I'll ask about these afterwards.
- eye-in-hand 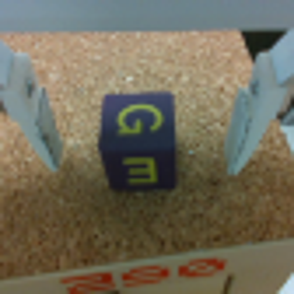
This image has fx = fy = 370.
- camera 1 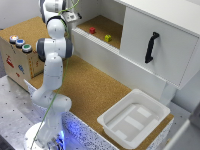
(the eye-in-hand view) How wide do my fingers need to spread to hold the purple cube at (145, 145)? 0.033 m
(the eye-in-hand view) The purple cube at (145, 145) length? 0.046 m
